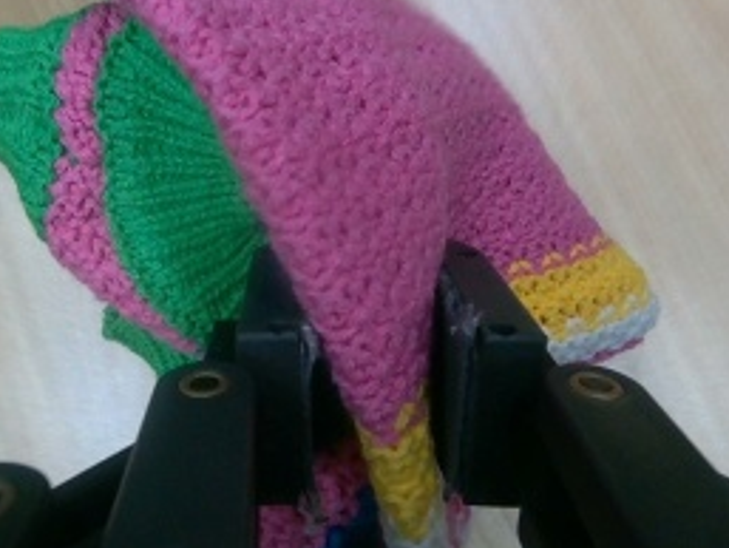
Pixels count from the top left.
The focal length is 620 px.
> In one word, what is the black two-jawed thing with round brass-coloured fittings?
Gripper
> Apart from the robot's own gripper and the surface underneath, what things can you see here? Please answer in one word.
Knitwear
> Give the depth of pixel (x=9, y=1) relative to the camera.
Approximately 18.5 centimetres.
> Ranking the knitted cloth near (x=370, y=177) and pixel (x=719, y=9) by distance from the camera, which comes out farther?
Pixel (x=719, y=9).
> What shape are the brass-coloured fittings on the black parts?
They are round, like little rings.
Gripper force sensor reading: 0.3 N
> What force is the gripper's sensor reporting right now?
The gripper's force sensor is reporting 0.3 N.
